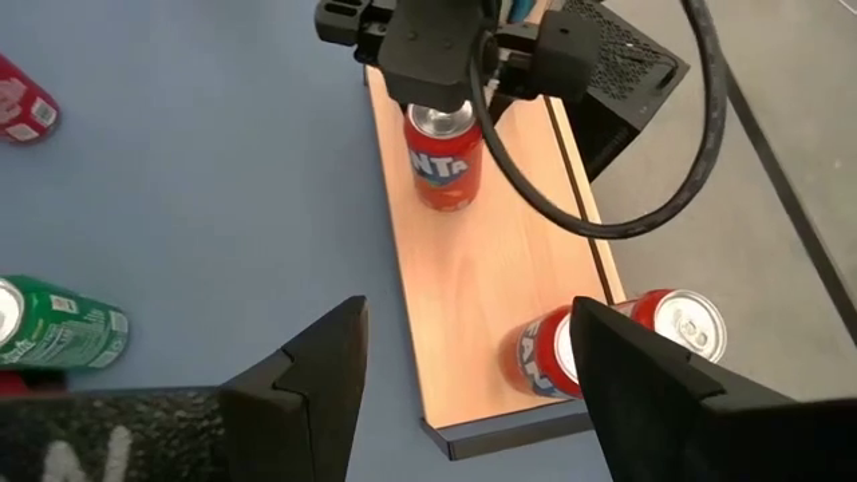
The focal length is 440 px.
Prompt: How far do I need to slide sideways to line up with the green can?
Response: 28.8 cm left

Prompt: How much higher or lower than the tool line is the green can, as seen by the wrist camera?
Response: 11.8 cm down

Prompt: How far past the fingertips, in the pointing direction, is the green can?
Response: approximately 18.2 cm

